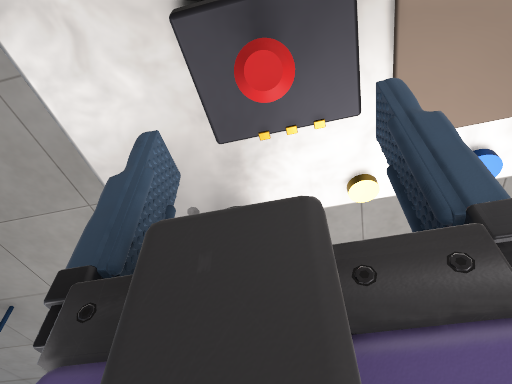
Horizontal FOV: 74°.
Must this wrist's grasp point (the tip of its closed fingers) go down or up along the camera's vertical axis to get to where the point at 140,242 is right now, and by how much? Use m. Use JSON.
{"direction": "down", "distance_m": 0.045}

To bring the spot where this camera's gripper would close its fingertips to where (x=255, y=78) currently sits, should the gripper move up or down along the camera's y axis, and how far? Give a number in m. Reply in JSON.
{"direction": "up", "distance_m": 0.038}

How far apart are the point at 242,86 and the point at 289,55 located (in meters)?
0.032

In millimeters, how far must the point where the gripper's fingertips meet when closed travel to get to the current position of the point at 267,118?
210

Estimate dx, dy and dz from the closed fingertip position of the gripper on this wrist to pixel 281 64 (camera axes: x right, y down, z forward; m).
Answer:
(0.009, -0.044, 0.035)

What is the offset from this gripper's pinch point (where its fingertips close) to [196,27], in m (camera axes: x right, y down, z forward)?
(-0.057, -0.117, 0.142)

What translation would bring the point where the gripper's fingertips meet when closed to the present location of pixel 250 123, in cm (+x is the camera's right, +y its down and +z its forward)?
(-1.1, -4.6, 20.8)

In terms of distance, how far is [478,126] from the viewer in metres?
0.393

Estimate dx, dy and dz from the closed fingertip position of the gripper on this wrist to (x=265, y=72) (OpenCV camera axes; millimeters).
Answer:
(0, -41, 37)

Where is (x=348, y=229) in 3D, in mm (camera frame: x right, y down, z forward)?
(452, 183, 1670)

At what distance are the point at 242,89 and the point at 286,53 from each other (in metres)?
0.032

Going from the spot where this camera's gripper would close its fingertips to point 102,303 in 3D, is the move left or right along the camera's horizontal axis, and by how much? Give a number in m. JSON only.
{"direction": "left", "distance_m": 0.040}

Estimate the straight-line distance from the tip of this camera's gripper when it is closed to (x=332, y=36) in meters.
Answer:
0.195

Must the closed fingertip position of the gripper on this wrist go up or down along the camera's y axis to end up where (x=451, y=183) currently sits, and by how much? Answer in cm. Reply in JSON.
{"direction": "down", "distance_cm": 2.5}

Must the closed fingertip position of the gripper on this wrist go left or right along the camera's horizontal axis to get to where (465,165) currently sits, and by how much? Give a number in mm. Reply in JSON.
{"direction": "right", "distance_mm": 52}

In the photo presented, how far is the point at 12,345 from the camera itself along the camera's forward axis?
2556mm

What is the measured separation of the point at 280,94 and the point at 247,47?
32 millimetres

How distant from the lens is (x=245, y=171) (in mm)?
437

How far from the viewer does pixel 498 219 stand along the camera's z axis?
0.257 ft

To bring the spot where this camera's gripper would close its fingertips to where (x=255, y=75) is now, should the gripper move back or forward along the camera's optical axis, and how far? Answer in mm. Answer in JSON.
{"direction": "forward", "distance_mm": 39}
